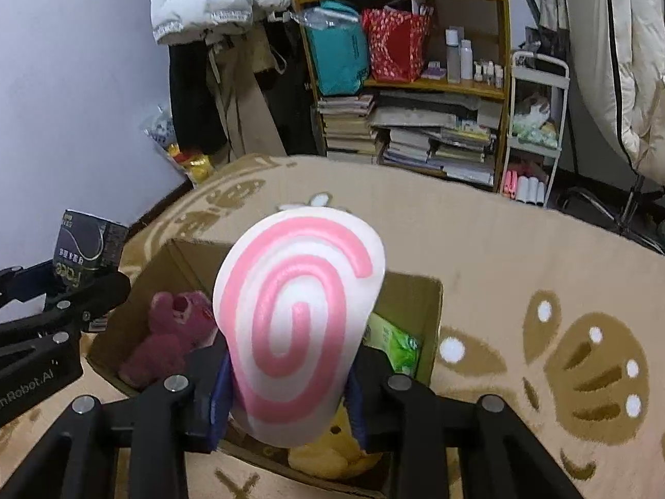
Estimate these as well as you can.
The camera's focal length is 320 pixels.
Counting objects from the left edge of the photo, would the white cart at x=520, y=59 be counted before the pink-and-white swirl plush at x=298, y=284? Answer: No
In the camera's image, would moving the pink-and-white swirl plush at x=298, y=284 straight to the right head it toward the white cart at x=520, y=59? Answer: Yes
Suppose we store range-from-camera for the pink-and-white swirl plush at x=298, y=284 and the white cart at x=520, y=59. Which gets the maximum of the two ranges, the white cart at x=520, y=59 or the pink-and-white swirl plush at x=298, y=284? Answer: The white cart
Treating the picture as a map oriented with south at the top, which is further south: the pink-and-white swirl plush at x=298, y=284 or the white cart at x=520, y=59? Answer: The white cart
